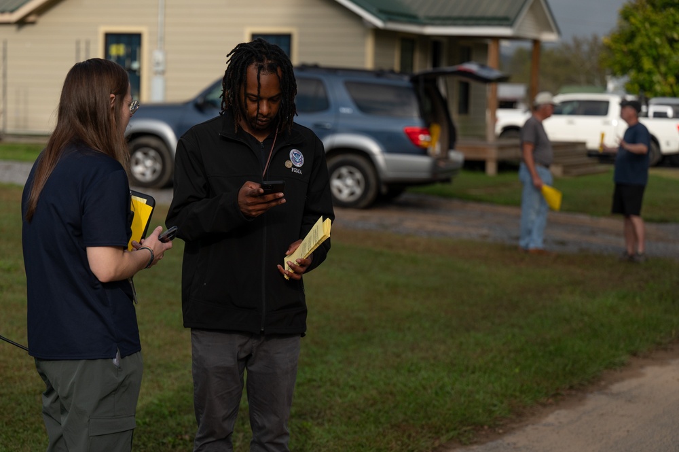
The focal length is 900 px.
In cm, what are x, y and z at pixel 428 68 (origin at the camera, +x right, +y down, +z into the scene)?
(228, -405, 2311)

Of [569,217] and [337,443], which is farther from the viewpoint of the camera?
[569,217]

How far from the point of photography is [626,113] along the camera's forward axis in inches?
407

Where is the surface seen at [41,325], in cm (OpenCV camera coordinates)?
(-101, 34, 304)

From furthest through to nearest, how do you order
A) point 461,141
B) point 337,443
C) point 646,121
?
1. point 646,121
2. point 461,141
3. point 337,443

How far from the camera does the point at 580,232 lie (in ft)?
42.5

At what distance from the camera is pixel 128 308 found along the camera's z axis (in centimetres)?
309

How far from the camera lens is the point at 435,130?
13961 mm

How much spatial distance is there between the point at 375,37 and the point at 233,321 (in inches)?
693

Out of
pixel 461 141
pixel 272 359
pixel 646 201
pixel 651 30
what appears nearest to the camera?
pixel 272 359

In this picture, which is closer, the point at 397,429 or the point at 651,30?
the point at 397,429

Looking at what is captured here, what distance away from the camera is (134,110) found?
10.8ft

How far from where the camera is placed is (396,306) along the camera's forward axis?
25.6ft

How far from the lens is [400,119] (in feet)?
45.0

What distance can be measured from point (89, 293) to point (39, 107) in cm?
2154

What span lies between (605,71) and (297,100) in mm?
68599

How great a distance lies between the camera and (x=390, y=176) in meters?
13.7

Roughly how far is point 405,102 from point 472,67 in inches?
133

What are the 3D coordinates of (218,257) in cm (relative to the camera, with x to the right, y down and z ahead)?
(-46, 12, 344)

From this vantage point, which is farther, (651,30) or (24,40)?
(651,30)

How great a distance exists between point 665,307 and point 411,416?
3881 mm

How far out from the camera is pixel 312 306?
7.64 m

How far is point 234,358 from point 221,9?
1860 centimetres
